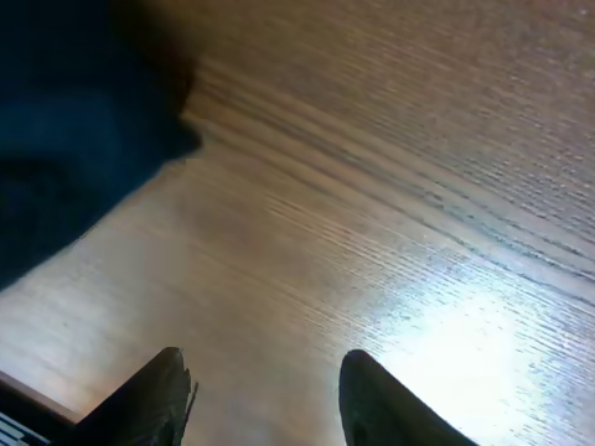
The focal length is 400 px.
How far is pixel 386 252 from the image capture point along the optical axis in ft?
0.698

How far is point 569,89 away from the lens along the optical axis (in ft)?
0.547

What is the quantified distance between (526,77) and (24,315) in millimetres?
370

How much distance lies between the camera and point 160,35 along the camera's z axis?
0.192 meters

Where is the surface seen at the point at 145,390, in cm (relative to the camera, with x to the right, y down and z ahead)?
(-2.6, 2.9, 6.8)

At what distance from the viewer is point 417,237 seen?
205 millimetres

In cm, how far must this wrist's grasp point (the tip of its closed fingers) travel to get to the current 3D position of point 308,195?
12.5

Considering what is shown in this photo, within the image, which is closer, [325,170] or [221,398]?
[325,170]

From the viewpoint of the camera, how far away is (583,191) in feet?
0.593

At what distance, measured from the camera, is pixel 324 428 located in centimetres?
27.7

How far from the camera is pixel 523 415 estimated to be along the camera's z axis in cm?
23.4

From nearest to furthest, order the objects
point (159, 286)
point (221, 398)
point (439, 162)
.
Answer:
point (439, 162), point (159, 286), point (221, 398)

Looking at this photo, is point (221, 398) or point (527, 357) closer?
point (527, 357)

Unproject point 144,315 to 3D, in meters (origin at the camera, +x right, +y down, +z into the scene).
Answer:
(-0.108, 0.065, 0.274)

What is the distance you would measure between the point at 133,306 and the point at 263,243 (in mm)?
116

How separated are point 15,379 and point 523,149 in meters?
0.438

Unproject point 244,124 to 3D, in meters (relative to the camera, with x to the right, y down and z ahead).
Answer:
(-0.027, -0.050, 0.201)

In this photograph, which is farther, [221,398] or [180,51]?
[221,398]

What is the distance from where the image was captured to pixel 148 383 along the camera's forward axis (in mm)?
70

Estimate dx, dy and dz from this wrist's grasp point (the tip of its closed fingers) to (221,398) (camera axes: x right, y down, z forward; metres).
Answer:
(-0.047, 0.094, 0.196)

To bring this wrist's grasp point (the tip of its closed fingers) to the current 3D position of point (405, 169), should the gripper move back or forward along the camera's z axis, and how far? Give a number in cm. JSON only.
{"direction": "forward", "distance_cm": 9.9}

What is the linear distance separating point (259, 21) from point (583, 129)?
14.3 centimetres

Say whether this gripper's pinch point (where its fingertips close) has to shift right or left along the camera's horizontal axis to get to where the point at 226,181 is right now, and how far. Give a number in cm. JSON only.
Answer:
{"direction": "left", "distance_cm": 3.0}

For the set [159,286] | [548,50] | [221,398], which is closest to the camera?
[548,50]

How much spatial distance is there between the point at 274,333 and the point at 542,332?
0.144 m

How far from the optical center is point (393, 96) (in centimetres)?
18.1

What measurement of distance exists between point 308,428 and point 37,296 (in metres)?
0.226
